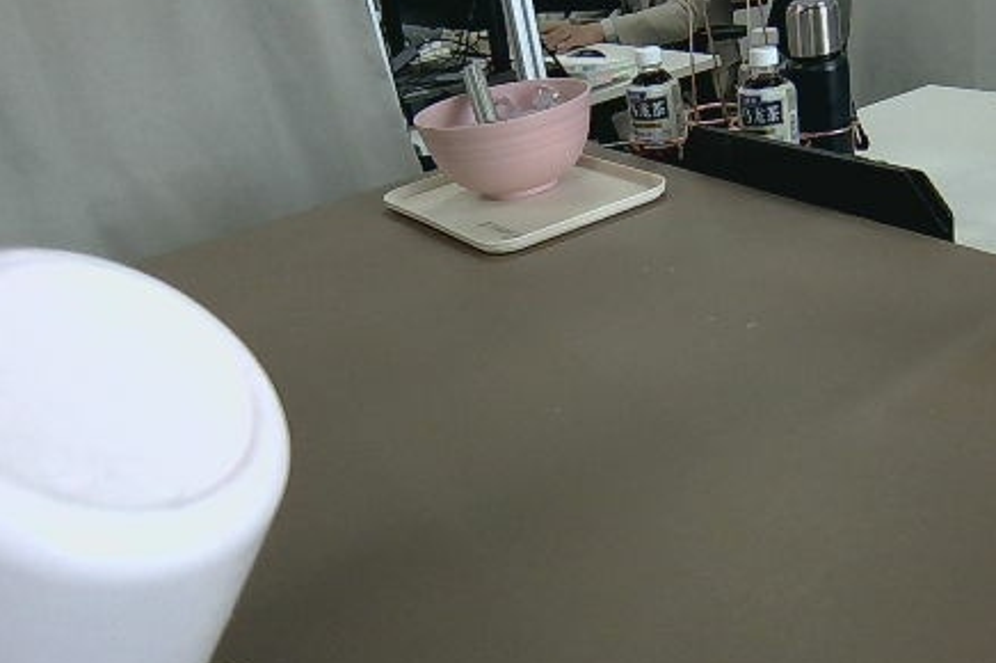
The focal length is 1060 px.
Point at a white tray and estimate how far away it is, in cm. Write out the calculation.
Location: (597, 188)
Opposite edges: (414, 219), (664, 191)
Span in the image = √((664 - 414)² + (219 - 191)²) = 252 px
Real span ≈ 27.4 cm
Depth = focal length · real span / span in the image = 1060 · 27.4 / 252 = 115.3 cm
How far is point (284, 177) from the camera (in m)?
1.828
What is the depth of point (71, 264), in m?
0.201
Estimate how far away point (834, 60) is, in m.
1.161
